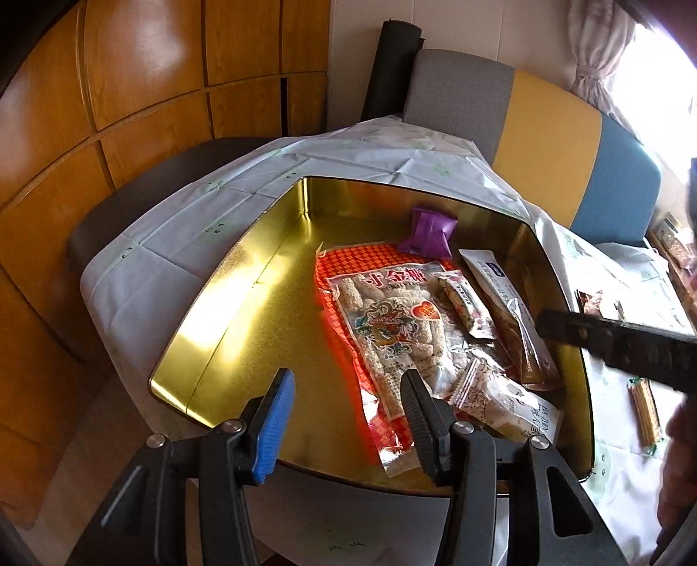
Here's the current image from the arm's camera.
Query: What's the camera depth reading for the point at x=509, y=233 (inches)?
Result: About 10.5 in
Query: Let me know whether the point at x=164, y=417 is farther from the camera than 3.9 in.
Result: Yes
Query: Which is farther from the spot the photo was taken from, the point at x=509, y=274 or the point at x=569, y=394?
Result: The point at x=509, y=274
